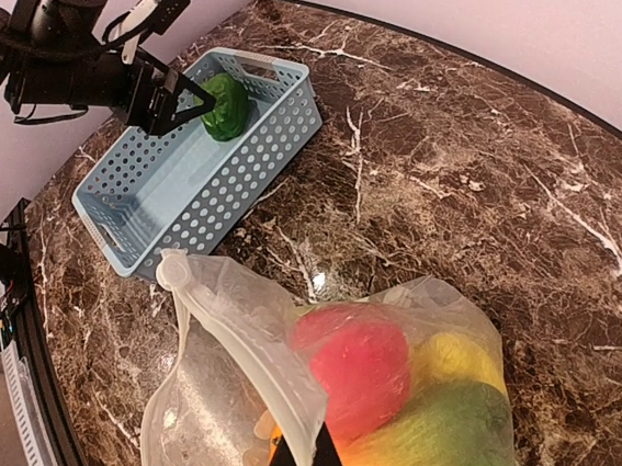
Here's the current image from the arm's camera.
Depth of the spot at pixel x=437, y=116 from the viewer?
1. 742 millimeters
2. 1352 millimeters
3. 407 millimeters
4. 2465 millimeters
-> 3
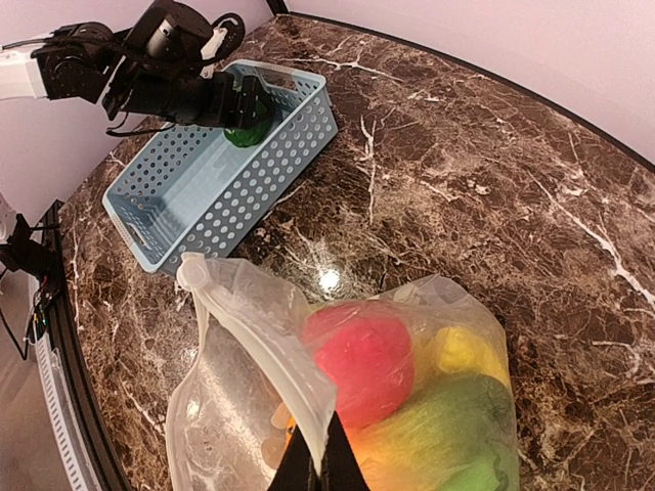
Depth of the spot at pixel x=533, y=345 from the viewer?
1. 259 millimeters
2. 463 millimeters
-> 1
